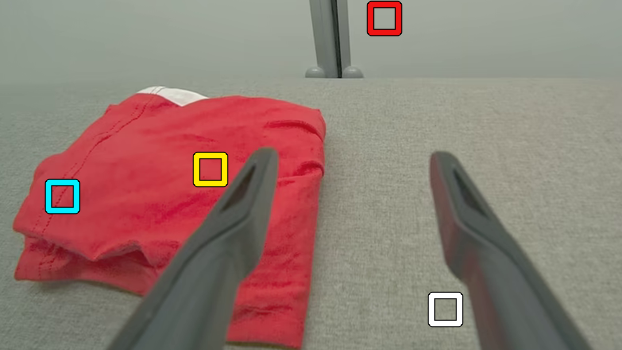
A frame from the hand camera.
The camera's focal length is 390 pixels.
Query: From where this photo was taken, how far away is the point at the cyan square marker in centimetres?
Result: The distance from the camera to the point at the cyan square marker is 21.4 cm.
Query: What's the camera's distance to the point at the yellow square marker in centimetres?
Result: The distance from the camera to the point at the yellow square marker is 22.9 cm.
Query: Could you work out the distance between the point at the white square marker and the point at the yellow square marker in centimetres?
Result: Measured in 3D, the distance from the point at the white square marker to the point at the yellow square marker is 14.7 cm.
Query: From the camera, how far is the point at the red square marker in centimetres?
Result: The picture puts the point at the red square marker at a depth of 62.1 cm.
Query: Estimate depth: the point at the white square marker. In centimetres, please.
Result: The camera depth at the point at the white square marker is 19.2 cm.
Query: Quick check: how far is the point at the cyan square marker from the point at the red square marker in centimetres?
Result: The Euclidean distance from the point at the cyan square marker to the point at the red square marker measures 55.0 cm.
